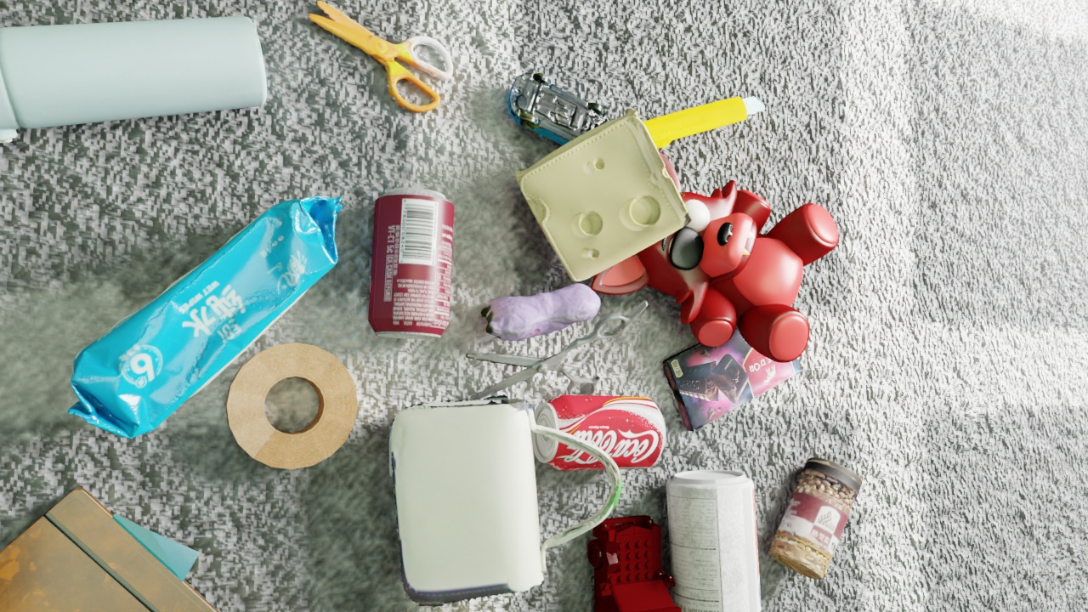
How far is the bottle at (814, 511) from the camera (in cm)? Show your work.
Opposite edges: (837, 463), (793, 570)
Real size: about 11.4 cm
Size in pixels = sqrt((837 - 793)^2 + (570 - 463)^2) = 116 px
Focal length: about 780 px
Depth = focal length * real size / size in pixels = 780 * 11.4 / 116 = 76.7 cm
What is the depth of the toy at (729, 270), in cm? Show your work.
Opposite edges: (592, 281), (806, 347)
Real size: about 20.6 cm
Size in pixels = sqrt((806 - 592)^2 + (347 - 281)^2) = 224 px
Depth = focal length * real size / size in pixels = 780 * 20.6 / 224 = 71.7 cm
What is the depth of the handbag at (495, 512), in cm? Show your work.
Opposite edges: (393, 486), (622, 486)
Real size: about 18.1 cm
Size in pixels = 622 - 393 = 229 px
Depth = focal length * real size / size in pixels = 780 * 18.1 / 229 = 61.7 cm
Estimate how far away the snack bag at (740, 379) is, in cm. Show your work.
Opposite edges: (682, 418), (797, 360)
Real size: about 12.8 cm
Size in pixels = sqrt((797 - 682)^2 + (418 - 360)^2) = 129 px
Depth = focal length * real size / size in pixels = 780 * 12.8 / 129 = 77.4 cm
